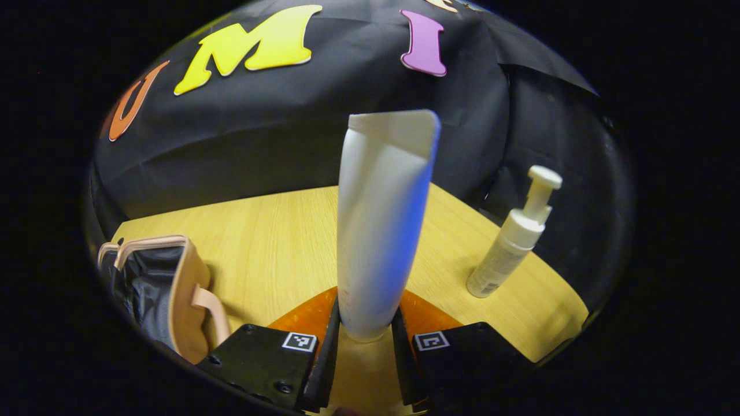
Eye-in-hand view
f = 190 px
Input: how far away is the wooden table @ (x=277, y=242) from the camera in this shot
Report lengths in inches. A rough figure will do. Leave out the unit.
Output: 10
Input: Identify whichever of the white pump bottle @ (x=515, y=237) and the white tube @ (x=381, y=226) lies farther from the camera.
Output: white pump bottle
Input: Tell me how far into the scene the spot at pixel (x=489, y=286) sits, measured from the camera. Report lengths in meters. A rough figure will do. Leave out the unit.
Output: 0.16
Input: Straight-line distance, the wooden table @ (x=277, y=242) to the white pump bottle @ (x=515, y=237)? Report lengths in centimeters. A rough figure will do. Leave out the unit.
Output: 30
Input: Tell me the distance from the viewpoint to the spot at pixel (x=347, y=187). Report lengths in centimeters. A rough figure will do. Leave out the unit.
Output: 7
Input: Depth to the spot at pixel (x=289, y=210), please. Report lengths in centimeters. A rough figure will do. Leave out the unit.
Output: 33
